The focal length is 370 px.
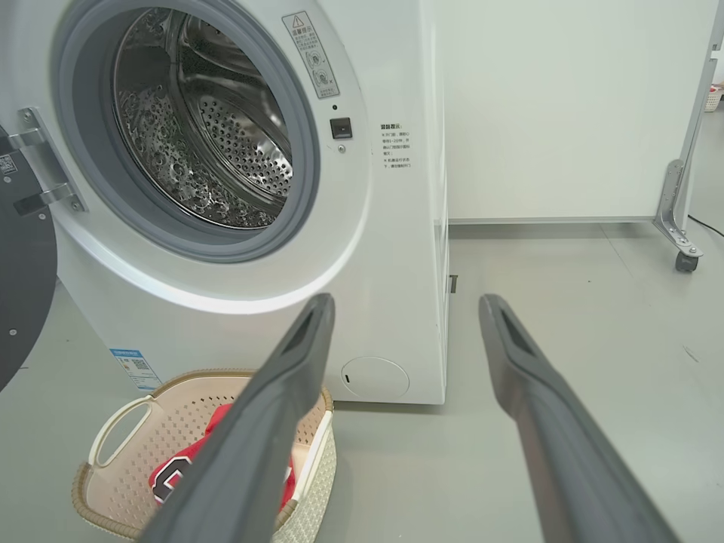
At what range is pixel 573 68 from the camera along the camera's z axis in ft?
2.756

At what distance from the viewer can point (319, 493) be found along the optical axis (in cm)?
43.0

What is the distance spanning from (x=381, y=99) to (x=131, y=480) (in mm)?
573

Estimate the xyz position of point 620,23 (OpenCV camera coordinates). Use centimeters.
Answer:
(56.1, -54.3, 77.8)

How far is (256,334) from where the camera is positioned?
1.856 ft

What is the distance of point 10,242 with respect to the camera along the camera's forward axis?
1.498 ft

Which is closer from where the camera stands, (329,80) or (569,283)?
(329,80)

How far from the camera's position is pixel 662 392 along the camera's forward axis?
55.7 centimetres

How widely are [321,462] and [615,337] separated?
61.9 centimetres

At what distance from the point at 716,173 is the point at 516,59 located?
1.106m

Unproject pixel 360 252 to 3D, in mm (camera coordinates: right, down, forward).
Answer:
(-1, -23, 462)

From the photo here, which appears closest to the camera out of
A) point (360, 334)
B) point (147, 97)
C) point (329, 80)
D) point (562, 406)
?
point (562, 406)

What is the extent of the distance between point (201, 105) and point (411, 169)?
0.617 meters

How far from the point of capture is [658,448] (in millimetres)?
478

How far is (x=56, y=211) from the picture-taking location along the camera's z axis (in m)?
0.526

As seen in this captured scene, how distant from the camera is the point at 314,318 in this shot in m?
0.098

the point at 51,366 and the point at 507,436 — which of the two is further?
the point at 51,366

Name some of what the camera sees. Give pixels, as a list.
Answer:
- black ring (23, 301)
